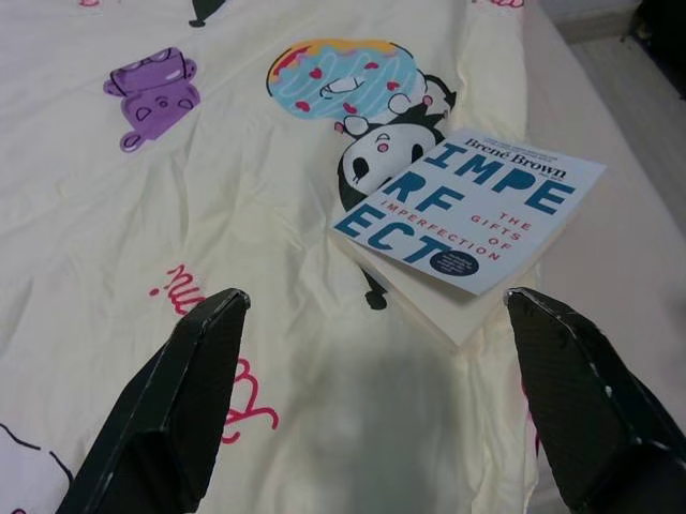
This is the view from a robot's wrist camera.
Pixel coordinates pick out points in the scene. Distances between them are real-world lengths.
point (397, 197) ↔ point (404, 429) distance = 19cm
point (276, 410) depth value = 28cm
measured depth of point (42, 310) = 30cm
deeper of point (532, 266) and point (257, 443) = Point (532, 266)
closer one (point (493, 191), point (404, 429)) = Point (404, 429)
